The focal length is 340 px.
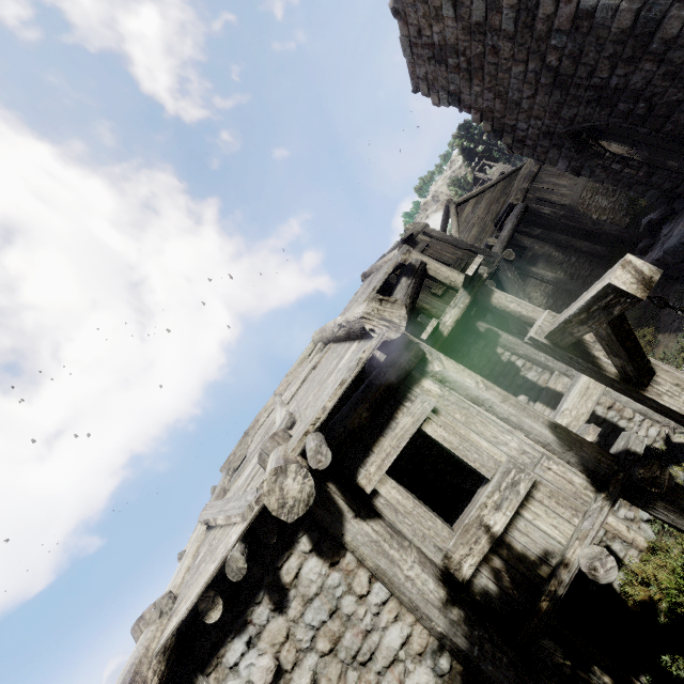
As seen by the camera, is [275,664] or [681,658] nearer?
[275,664]

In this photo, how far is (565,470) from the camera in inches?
149

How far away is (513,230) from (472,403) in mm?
14573

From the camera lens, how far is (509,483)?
3785 mm

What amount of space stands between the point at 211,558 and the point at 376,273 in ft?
22.9

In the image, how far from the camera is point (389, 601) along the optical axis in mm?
3670

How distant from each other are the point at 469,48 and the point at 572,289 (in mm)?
11410

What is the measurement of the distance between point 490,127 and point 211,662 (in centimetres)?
1576

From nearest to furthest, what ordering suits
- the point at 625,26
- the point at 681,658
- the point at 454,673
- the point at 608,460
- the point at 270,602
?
the point at 454,673 < the point at 608,460 < the point at 270,602 < the point at 681,658 < the point at 625,26

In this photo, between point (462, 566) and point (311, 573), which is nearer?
point (462, 566)

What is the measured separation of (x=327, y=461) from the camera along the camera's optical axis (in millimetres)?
3432

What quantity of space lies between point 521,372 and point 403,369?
5543 millimetres

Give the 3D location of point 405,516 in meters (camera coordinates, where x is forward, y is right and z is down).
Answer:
(4.02, 0.75, 2.06)

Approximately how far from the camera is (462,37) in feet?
31.7

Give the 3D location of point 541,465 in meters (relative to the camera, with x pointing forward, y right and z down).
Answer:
(3.86, 2.25, 1.39)

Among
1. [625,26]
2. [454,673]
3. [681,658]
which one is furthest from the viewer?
[625,26]

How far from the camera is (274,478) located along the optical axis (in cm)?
356

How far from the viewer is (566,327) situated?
8.55 ft

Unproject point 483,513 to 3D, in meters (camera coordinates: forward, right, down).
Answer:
(3.75, 1.55, 1.88)

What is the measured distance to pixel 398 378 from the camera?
4488mm

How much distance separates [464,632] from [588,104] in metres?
12.5

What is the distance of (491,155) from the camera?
5244cm

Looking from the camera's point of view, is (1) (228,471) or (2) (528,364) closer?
(2) (528,364)
